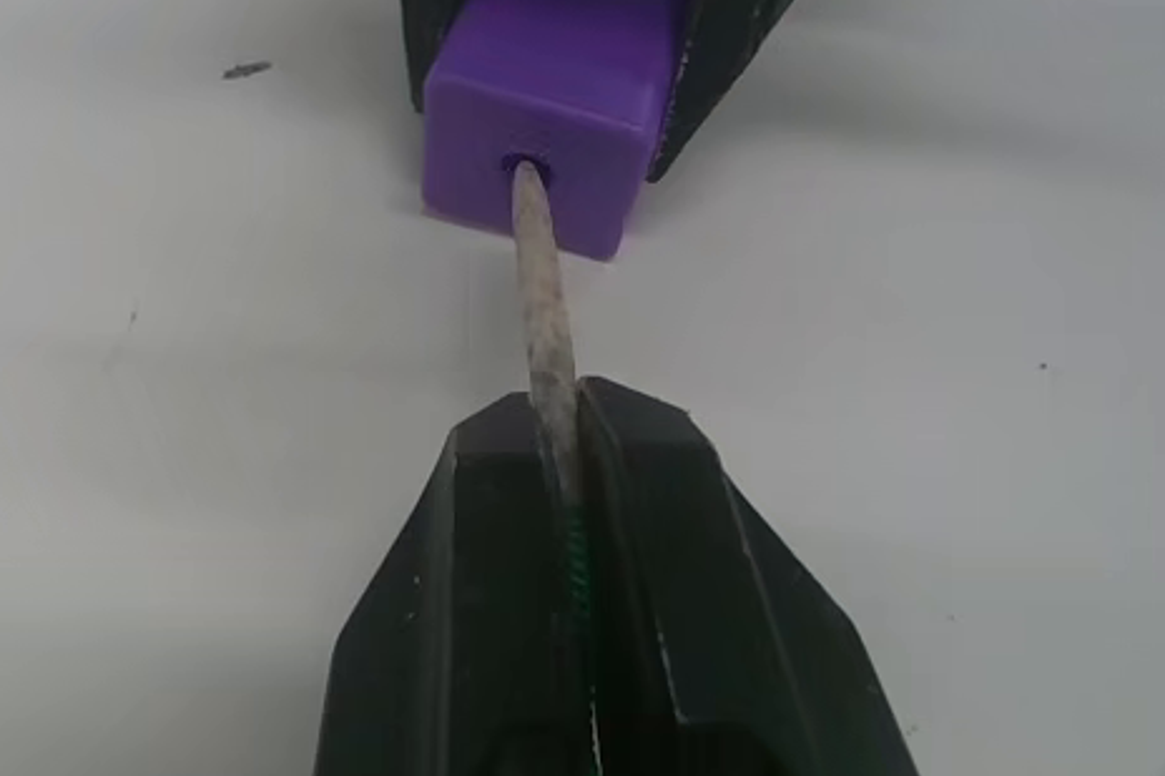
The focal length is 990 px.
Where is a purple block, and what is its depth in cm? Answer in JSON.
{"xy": [556, 94], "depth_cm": 12.2}
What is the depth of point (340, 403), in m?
0.127
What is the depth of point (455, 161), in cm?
13.2
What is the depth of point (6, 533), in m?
0.120
